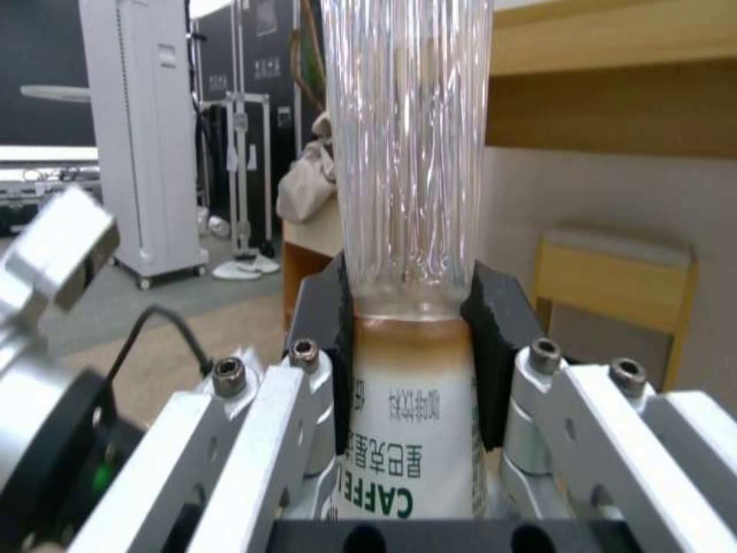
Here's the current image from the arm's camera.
Q: which is deeper pixel (126,86) or pixel (216,21)
A: pixel (216,21)
Q: how far is it pixel (126,86) to pixel (632,127)
Give it in meters. Number only.
A: 1.88
Q: the depth at pixel (530,214) (meters)? Number only.
A: 1.32
Q: Order pixel (704,163) and pixel (145,161) by distance to the camera: which is closest?
A: pixel (704,163)
Q: What is the Euclidean distance between pixel (216,21) and pixel (67,520) (meters)? Number only.
A: 3.10
